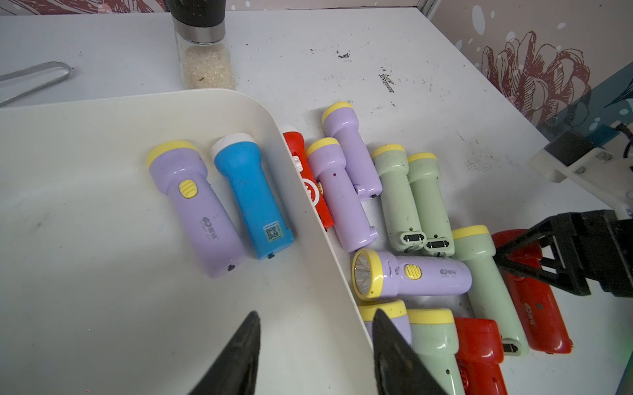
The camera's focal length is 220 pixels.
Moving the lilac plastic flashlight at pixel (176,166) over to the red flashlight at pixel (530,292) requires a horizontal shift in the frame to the right.
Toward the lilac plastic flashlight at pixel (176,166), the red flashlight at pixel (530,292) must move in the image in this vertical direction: up.
